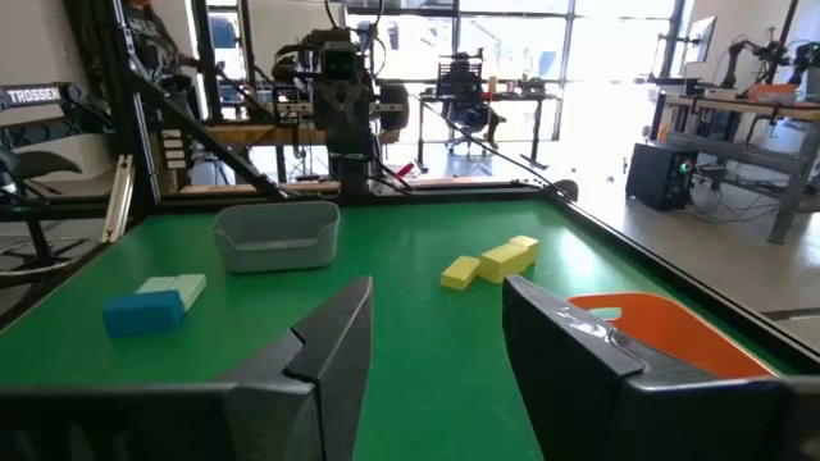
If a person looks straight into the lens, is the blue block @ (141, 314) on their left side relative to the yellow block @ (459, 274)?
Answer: no
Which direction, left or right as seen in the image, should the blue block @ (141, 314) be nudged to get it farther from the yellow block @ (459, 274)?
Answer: left
